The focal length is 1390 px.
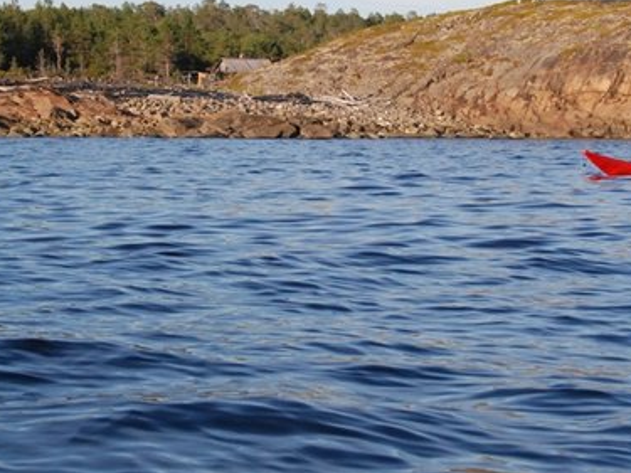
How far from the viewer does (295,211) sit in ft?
81.8

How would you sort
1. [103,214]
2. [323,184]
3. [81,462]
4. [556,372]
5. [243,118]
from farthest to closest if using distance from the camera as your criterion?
[243,118], [323,184], [103,214], [556,372], [81,462]

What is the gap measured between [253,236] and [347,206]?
625 cm

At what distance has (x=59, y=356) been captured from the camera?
10.8 metres

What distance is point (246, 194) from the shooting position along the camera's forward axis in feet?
94.5

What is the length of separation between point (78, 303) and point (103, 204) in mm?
12283

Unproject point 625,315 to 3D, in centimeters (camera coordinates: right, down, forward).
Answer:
(295, 75, 1324)

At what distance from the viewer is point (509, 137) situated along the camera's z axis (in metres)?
74.0

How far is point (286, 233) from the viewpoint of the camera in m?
20.8

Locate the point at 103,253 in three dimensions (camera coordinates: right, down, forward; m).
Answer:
(-2.70, 0.21, 17.77)

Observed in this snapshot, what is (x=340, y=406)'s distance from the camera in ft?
30.5

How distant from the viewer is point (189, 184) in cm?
3148

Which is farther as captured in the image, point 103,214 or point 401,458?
point 103,214

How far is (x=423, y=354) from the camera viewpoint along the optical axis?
11143 millimetres

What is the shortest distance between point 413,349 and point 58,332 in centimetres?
300

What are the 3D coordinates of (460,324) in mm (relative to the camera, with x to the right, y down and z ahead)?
(1310, 790, 12609)

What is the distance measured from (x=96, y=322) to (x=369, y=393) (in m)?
3.56

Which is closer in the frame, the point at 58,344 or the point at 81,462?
the point at 81,462

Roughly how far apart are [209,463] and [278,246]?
36.2 ft

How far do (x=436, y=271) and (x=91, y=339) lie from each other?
19.1 feet

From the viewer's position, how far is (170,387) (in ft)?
31.7

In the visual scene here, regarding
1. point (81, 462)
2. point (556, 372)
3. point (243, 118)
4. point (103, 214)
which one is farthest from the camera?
point (243, 118)

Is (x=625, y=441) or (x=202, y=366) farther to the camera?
(x=202, y=366)
